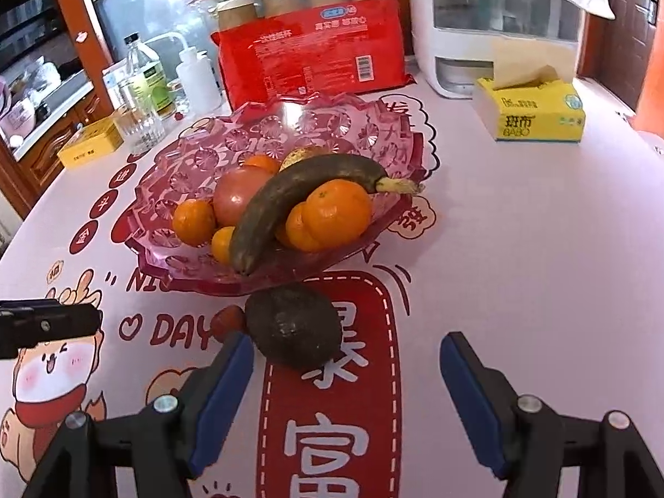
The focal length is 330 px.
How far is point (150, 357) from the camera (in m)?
0.243
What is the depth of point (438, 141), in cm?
38.6
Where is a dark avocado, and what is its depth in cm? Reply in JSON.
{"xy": [291, 322], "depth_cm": 19.9}
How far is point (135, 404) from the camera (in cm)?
21.5
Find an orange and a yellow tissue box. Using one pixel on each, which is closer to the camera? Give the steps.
Orange: at (337, 213), depth ≈ 20.2 cm
Yellow tissue box: at (543, 112), depth ≈ 33.0 cm
Compare the depths: 20.2 < 33.0
Closer: orange
